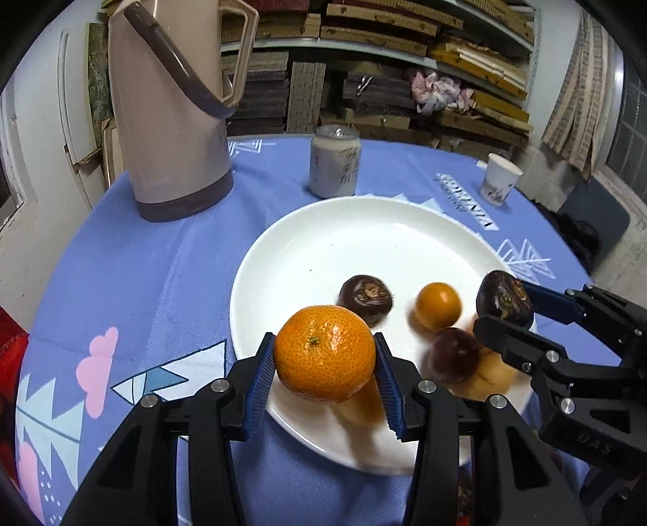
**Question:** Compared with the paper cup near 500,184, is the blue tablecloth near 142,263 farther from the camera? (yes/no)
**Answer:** No

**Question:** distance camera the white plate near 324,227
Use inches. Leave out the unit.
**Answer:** 9.6

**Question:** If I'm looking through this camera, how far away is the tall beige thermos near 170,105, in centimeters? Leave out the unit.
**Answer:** 17.7

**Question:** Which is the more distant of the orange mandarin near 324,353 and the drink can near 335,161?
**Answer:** drink can

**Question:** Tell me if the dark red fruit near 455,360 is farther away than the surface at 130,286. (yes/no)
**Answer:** No

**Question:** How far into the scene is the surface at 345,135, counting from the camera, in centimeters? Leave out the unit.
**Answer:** 26.6

